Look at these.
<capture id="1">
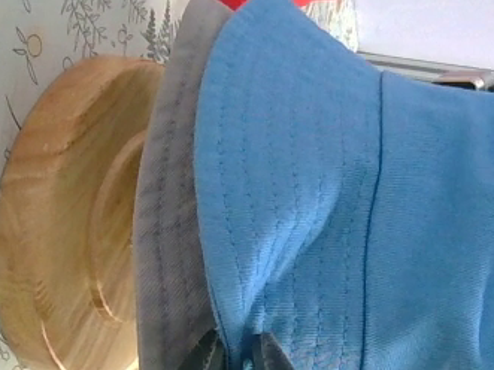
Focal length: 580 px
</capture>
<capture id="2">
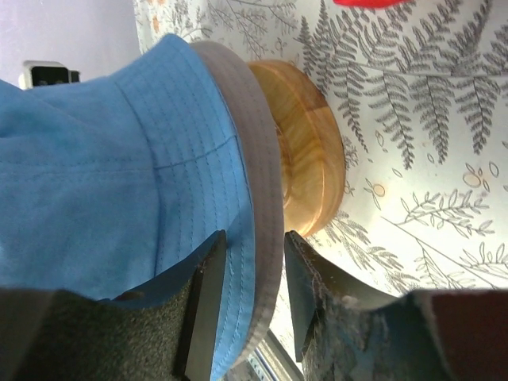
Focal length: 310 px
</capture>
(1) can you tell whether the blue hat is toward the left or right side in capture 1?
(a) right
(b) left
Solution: (a)
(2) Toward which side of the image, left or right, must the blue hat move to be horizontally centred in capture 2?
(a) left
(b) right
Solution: (b)
